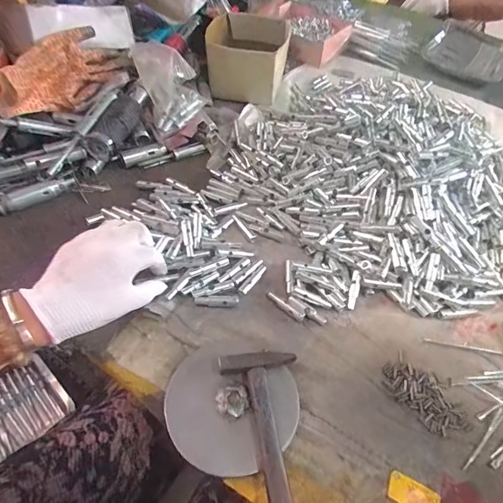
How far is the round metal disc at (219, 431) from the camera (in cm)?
36.9
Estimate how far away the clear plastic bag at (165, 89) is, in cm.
61.8
